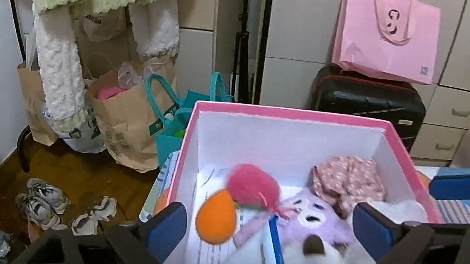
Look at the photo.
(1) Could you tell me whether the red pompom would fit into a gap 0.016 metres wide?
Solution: No
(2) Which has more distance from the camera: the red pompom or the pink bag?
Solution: The pink bag is the more distant one.
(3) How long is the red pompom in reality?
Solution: 0.055 metres, roughly.
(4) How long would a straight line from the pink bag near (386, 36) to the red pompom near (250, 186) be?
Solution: I get 0.750 metres.
